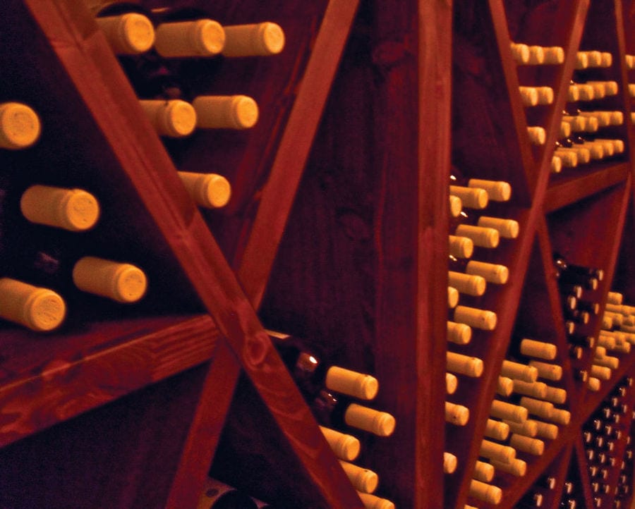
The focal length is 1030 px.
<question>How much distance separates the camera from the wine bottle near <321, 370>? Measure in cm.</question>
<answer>141.5 centimeters.</answer>
